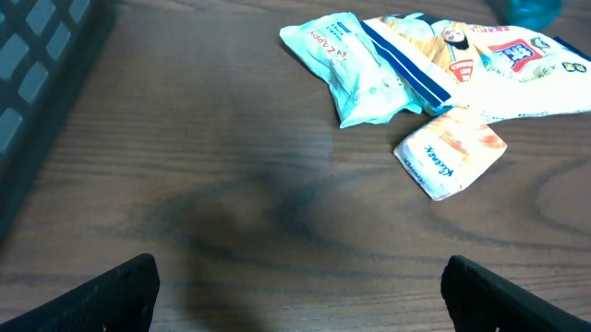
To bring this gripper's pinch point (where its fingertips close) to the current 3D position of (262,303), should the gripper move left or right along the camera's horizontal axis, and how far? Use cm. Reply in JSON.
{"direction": "left", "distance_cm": 2.2}

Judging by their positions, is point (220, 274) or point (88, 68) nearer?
point (220, 274)

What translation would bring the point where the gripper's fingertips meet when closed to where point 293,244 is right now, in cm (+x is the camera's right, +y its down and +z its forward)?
(-0.2, 2.2, 12.1)

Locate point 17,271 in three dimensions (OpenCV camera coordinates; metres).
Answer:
(-0.179, 0.067, 0.189)

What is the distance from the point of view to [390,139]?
0.261m

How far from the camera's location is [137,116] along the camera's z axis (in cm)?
24.3

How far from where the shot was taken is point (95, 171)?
0.221 m

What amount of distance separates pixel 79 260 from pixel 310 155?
177 mm

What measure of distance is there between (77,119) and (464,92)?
31.9cm

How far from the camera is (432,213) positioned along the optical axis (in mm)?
239

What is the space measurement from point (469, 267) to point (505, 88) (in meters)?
0.235

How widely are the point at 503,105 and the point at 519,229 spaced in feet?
0.342

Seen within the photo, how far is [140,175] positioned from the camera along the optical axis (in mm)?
223

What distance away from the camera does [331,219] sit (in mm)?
227

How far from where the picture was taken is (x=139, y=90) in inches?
9.96

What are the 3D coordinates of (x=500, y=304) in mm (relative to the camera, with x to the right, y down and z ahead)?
(47, 32, 68)

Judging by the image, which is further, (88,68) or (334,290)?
(88,68)

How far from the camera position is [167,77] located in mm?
262

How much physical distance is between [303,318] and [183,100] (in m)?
0.194

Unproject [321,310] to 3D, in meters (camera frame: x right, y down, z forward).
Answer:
(0.016, 0.097, 0.201)

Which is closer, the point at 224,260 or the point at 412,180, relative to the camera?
the point at 224,260

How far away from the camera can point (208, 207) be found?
22.0cm

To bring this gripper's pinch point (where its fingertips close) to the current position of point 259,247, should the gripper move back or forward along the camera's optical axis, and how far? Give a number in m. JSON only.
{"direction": "forward", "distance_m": 0.117}

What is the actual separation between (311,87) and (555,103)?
21.1 centimetres

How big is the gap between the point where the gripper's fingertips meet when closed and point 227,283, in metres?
0.123
